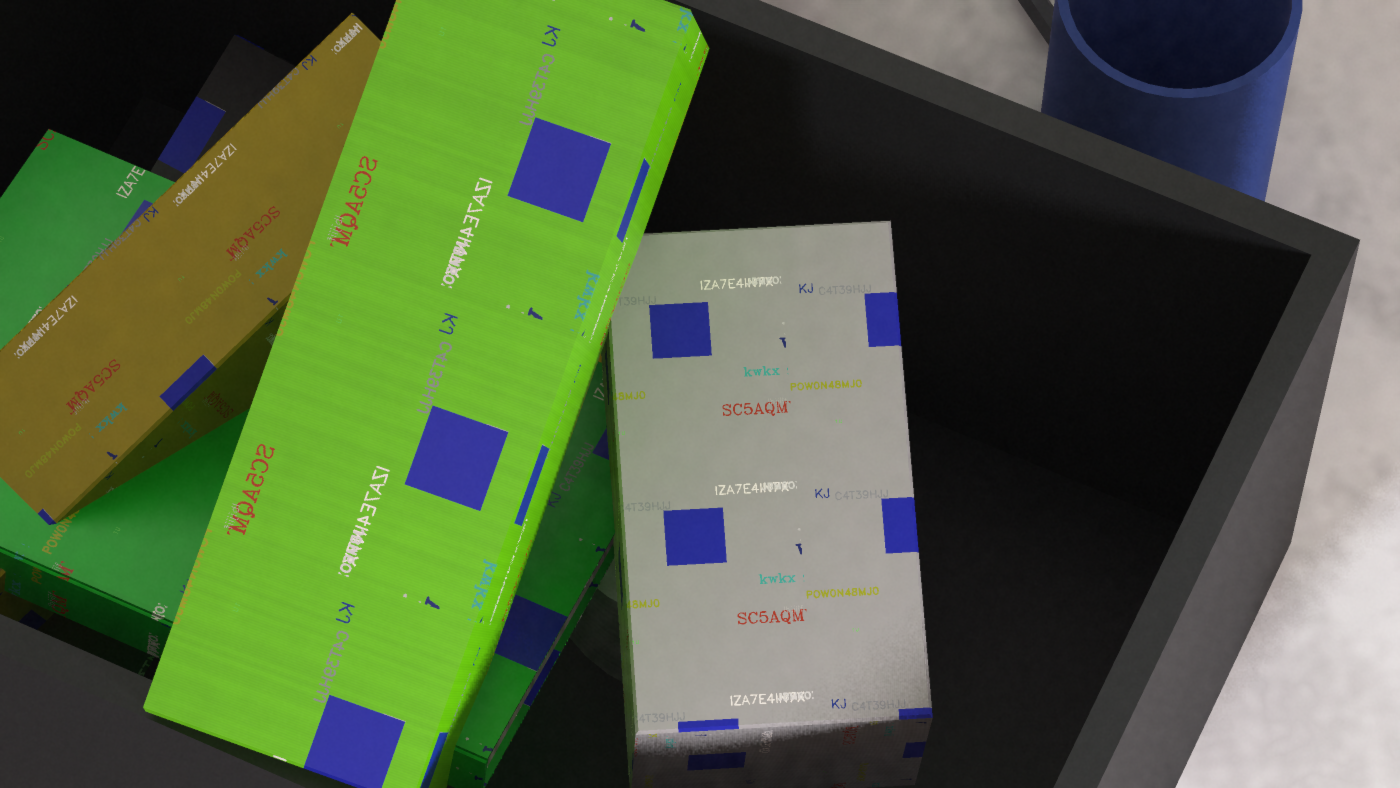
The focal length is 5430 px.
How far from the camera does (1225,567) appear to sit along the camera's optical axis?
1.426m

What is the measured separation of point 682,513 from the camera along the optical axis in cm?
138.8

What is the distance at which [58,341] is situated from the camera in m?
1.432

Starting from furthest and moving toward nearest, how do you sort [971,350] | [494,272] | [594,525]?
[971,350] → [594,525] → [494,272]

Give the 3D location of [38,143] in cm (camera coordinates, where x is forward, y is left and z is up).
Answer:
(156.7, 19.1, 7.2)

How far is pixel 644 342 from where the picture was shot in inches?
55.23

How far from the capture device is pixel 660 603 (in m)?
1.380

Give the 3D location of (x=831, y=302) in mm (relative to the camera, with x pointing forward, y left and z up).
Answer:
(1408, -34, 24)

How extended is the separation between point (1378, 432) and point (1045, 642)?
12.3cm

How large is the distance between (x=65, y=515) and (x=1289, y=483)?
338 mm

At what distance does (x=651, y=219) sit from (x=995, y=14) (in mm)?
158

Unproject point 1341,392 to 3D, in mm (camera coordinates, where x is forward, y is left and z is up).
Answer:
(1595, -189, 0)

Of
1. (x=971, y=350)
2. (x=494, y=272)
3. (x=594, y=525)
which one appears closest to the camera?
(x=494, y=272)

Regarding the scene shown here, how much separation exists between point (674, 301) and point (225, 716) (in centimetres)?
16.6

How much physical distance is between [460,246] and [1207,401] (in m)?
0.261

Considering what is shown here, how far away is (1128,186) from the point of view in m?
1.432

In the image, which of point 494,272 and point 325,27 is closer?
point 494,272

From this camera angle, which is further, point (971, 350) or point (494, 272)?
point (971, 350)

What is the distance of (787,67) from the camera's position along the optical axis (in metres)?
1.460

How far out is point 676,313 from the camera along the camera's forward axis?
1.406 m

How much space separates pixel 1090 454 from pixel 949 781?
4.16 inches

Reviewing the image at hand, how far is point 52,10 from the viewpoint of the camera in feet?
5.034
